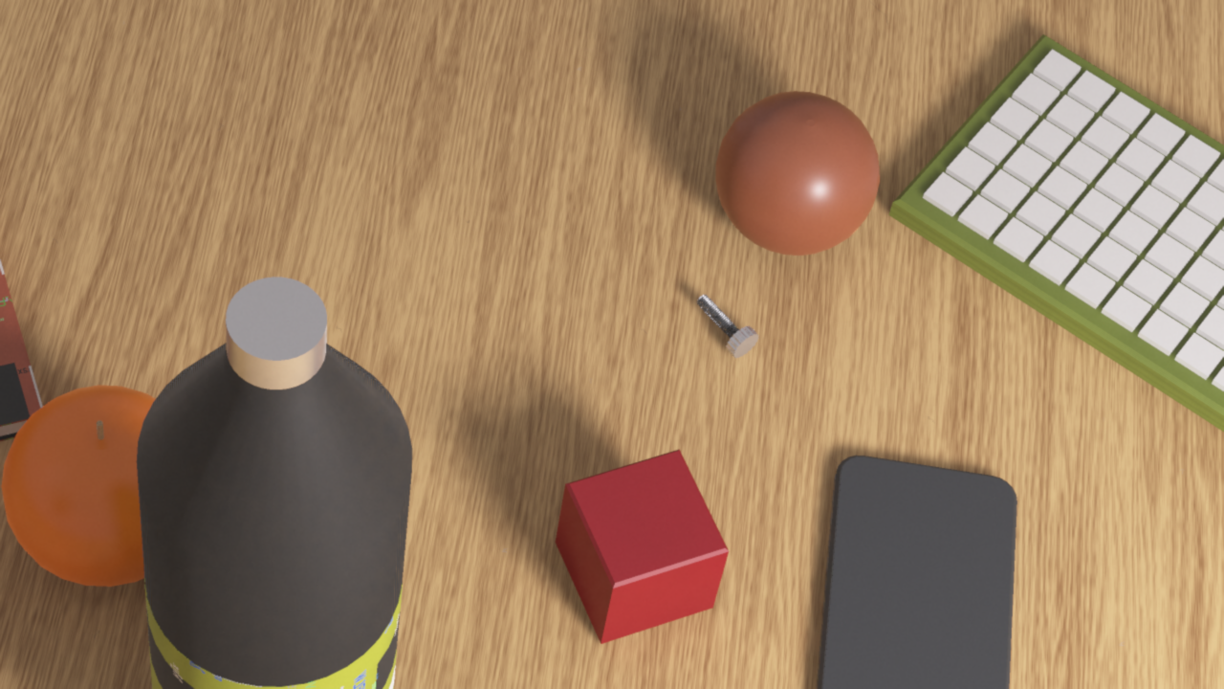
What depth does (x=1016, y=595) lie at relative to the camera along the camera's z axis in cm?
117.3

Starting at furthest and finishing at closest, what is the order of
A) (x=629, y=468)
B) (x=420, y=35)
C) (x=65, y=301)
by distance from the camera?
(x=420, y=35)
(x=65, y=301)
(x=629, y=468)

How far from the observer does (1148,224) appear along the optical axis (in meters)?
1.267

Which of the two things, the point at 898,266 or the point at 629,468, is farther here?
the point at 898,266

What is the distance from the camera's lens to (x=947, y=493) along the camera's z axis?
118.8 centimetres

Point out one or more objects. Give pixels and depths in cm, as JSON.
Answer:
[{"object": "ball", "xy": [797, 173], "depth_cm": 120.2}, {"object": "bolt", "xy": [735, 336], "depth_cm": 121.4}]

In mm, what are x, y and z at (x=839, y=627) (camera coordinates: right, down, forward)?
(92, 115, 1147)

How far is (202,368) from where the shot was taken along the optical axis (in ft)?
2.875

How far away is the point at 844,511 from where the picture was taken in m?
1.178

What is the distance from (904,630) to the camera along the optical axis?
1149mm

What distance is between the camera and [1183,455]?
1.221 m

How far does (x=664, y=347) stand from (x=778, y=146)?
0.100 meters

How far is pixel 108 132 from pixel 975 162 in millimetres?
390

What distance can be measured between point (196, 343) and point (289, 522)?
0.341 m

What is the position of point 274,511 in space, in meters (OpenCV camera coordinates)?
(-0.104, 0.051, 0.869)

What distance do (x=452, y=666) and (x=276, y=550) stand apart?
0.264 metres

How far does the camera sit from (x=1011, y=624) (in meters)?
1.158

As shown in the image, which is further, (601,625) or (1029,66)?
(1029,66)
